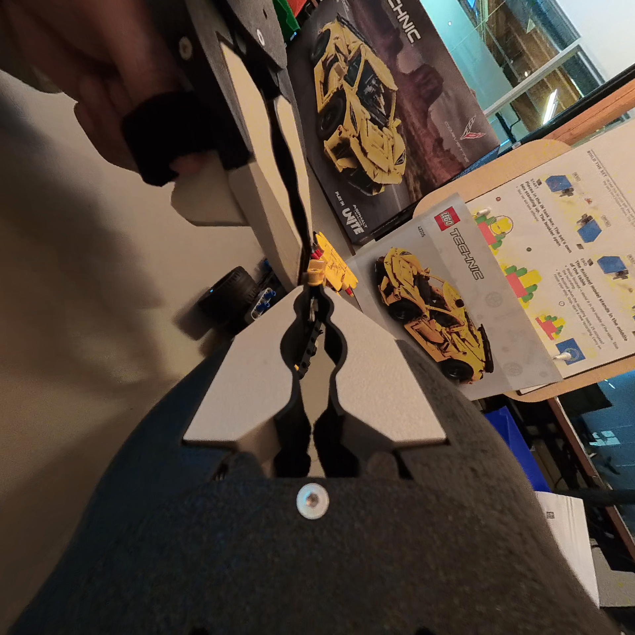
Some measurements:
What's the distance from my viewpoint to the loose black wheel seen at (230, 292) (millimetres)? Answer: Roughly 191 millimetres.
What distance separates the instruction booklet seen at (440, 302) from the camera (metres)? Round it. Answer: I'd estimate 0.38 metres.
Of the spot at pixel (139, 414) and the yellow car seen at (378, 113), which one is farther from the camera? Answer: The yellow car seen at (378, 113) is farther.
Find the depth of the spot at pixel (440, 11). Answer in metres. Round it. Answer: 3.40 metres or so.
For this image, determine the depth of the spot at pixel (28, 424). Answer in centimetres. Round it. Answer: The spot at pixel (28, 424) sits about 12 centimetres away.
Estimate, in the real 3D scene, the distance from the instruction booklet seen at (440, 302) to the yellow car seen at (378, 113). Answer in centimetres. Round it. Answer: approx 34 centimetres
